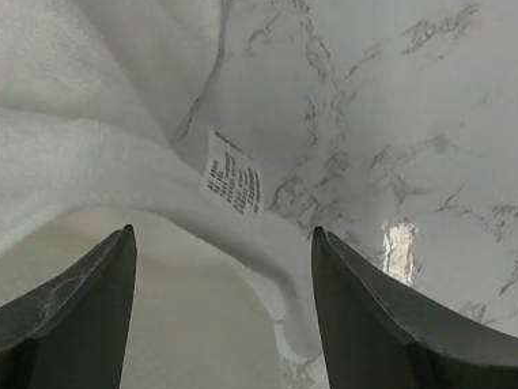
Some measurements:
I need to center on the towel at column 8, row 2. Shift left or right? left
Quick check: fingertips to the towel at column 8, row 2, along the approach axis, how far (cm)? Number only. 9.7
